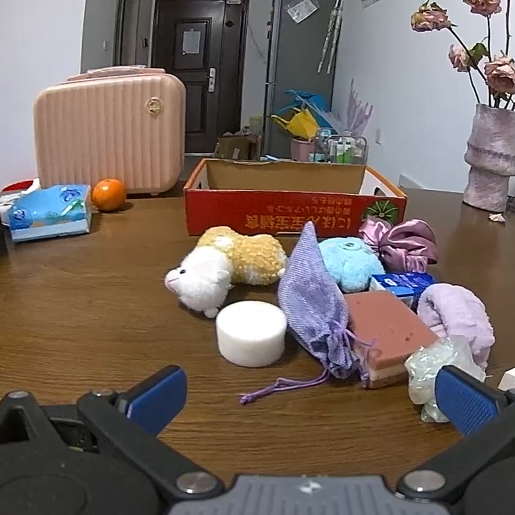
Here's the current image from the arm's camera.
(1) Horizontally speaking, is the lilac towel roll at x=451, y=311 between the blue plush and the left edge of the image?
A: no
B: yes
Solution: A
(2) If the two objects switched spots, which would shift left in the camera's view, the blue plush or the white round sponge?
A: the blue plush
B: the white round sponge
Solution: A
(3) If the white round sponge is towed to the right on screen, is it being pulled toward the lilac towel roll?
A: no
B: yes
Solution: B
